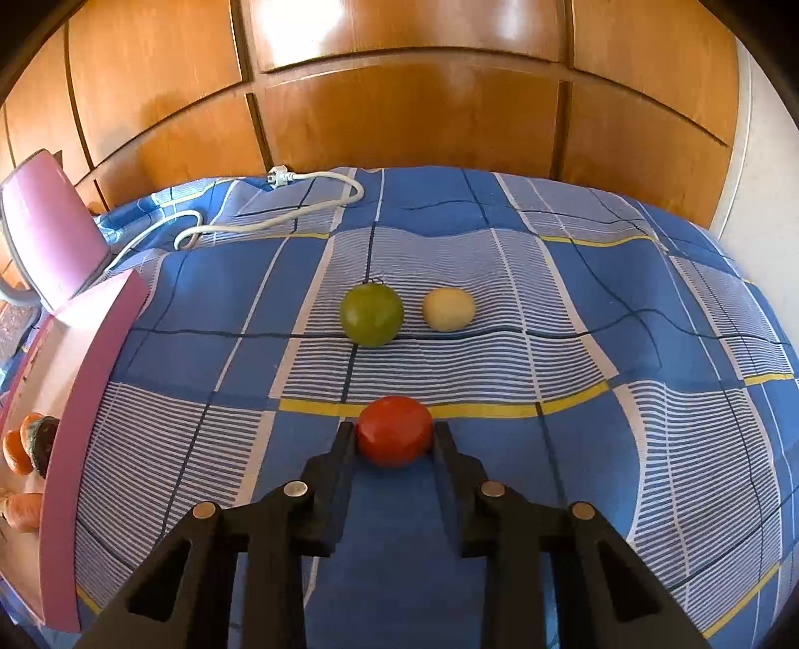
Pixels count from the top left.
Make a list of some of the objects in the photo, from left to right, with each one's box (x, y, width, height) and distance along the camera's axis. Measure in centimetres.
- green lime: [340, 283, 64, 64]; 14.9 cm
- small beige potato: [422, 287, 53, 45]; 15.7 cm

